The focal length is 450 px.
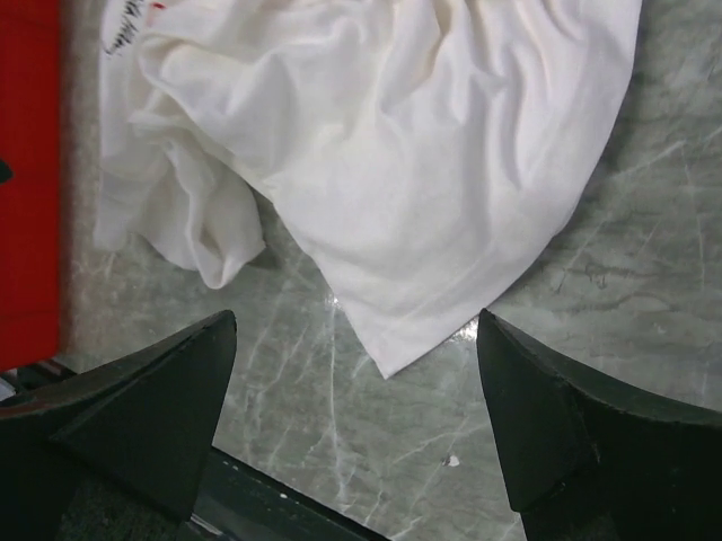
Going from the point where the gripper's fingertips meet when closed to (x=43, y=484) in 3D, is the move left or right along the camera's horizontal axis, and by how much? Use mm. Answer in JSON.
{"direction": "left", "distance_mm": 42}

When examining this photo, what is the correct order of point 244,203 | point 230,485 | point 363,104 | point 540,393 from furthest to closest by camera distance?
point 230,485 → point 244,203 → point 363,104 → point 540,393

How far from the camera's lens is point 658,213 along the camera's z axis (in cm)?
20.6

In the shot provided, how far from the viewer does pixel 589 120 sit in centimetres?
19.5

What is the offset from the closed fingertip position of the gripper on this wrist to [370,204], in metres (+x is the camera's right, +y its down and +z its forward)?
(0.006, -0.053, 0.091)

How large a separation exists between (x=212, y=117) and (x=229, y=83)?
24 millimetres

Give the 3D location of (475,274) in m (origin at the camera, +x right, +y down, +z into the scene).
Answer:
(0.055, 0.003, 0.230)

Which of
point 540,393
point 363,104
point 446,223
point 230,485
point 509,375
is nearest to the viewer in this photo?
point 540,393

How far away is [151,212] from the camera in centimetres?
34.6

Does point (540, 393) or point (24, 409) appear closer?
point (24, 409)

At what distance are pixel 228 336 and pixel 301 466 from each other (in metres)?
0.23

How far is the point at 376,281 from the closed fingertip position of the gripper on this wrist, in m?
0.11

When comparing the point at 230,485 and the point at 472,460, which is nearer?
the point at 472,460

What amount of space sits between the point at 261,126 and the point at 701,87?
225 mm

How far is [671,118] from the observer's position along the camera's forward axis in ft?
0.66

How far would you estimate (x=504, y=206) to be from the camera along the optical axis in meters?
0.21

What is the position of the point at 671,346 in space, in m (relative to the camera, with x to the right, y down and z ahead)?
(0.142, 0.037, 0.207)

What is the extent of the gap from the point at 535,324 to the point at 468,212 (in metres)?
0.07

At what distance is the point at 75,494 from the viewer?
2.77 inches

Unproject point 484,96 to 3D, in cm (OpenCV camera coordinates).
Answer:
(5.4, -8.1, 20.7)

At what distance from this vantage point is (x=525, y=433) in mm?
103

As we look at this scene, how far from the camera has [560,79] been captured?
19.7 centimetres

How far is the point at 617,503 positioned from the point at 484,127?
0.575 ft

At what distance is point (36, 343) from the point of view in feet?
1.55

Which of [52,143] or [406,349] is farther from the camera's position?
[52,143]

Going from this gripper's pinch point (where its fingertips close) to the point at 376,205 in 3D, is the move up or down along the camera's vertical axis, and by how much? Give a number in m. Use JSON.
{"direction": "up", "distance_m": 0.052}

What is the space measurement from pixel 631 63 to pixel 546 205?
0.07 metres
